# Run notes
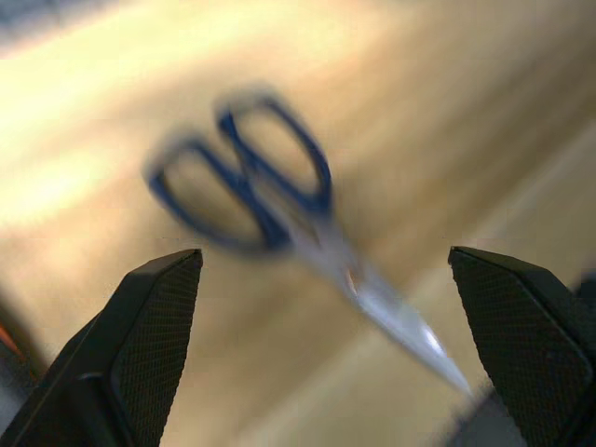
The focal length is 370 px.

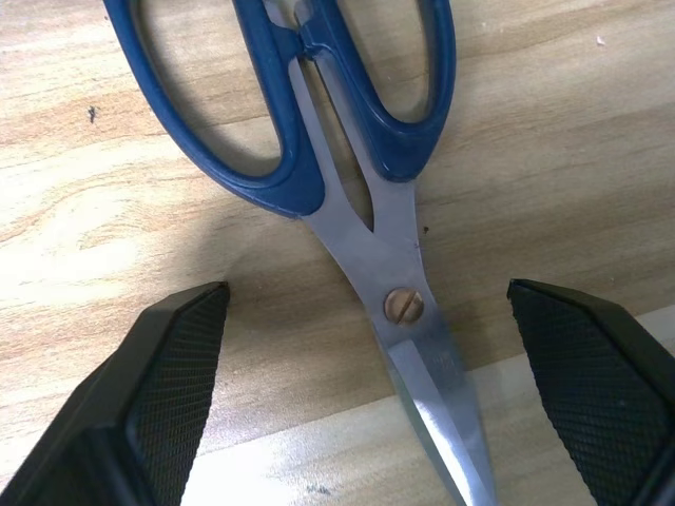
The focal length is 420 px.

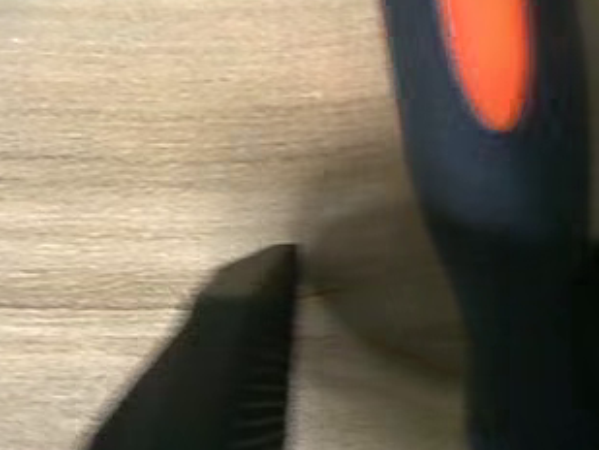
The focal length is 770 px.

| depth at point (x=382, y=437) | 99 millimeters |
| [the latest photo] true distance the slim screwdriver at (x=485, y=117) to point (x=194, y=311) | 38 millimeters |
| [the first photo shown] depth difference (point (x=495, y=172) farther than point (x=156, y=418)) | 166 millimeters |
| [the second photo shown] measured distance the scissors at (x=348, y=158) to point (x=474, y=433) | 77 millimeters |
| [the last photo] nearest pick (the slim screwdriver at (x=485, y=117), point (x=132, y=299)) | The slim screwdriver at (x=485, y=117) |
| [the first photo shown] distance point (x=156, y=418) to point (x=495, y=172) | 239 millimeters |
